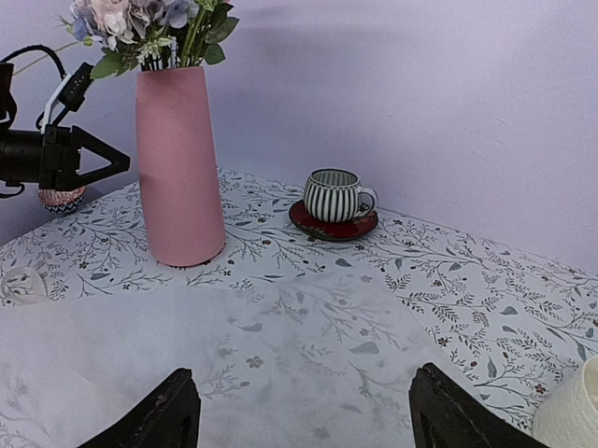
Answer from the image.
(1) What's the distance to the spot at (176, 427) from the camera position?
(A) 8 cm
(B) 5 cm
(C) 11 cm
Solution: A
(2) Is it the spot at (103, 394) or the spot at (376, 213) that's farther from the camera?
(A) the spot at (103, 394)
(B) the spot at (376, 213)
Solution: B
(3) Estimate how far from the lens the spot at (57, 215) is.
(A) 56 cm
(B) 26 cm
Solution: A
